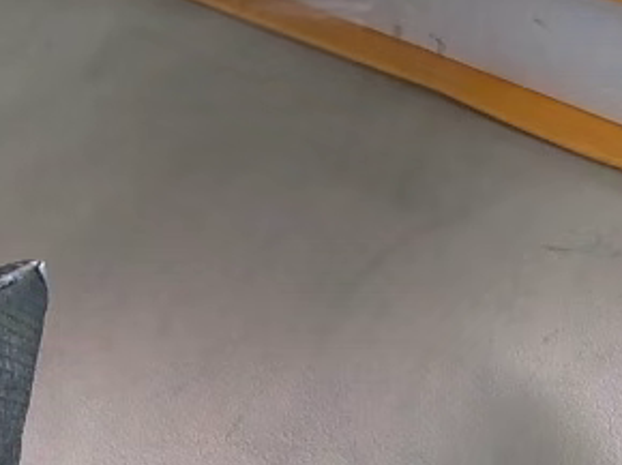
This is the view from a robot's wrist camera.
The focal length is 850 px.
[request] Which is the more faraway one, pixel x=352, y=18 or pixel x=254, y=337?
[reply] Pixel x=352, y=18
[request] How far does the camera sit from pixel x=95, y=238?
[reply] 13 cm
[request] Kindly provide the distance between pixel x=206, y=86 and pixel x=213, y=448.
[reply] 7 cm
